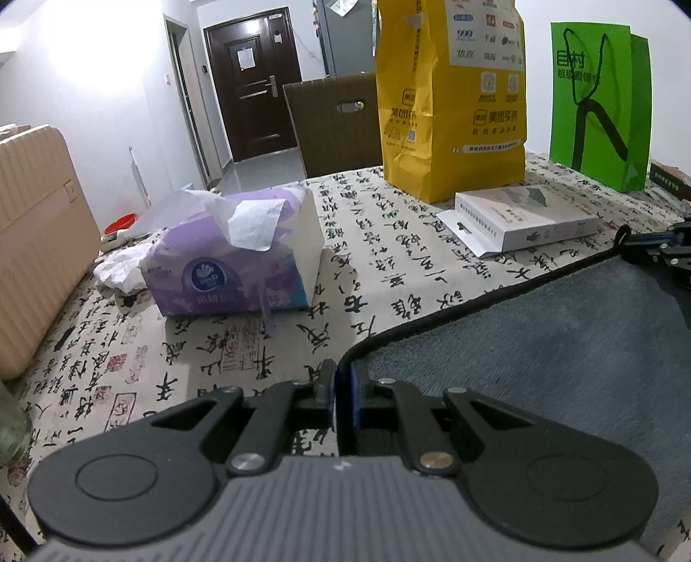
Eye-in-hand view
Give me the depth of the surface at (149, 44). In millimetres, please.
About 1757 millimetres
Work out how much farther the surface at (141, 203) lies from the camera than the surface at (396, 335) does. In millimetres, please.
About 2049 millimetres
From this vantage point, how far off is the surface at (478, 174)? In millimetres, please.
About 337 millimetres
